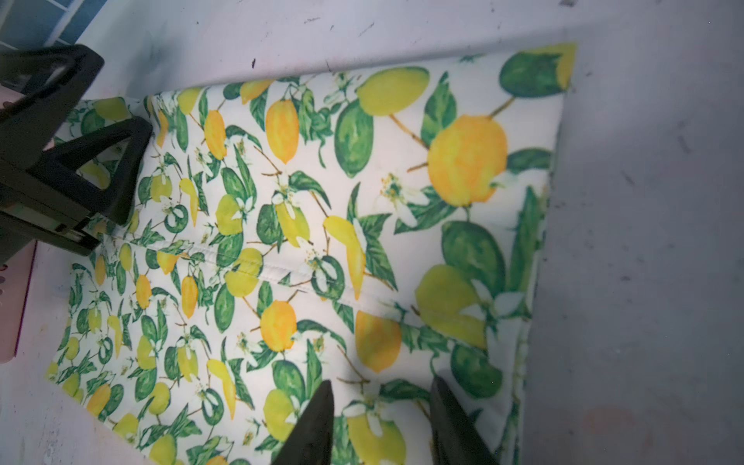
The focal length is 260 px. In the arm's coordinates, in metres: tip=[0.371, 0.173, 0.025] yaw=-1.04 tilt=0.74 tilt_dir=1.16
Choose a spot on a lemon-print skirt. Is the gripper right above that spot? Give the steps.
Lemon-print skirt: at (326, 244)
Going straight down, the gripper lands at: (385, 384)
Error right in the picture ≈ -0.027 m
Error up in the picture ≈ 0.052 m
Picture right, in the arm's axes = (cos(yaw), sin(yaw)) = (cos(-1.04), sin(-1.04)) = (0.506, -0.862)
Picture up, in the arm's axes = (-sin(yaw), cos(yaw)) = (0.862, 0.506)
Move = error right * picture right + error up * picture up = -0.027 * (0.506, -0.862) + 0.052 * (0.862, 0.506) = (0.031, 0.050) m
Target = tip + move = (0.371, 0.173) + (0.031, 0.050) = (0.402, 0.223) m
Distance to move = sqrt(0.031^2 + 0.050^2) = 0.059 m
Lined up (within 0.02 m)? 0.059 >= 0.02, so no
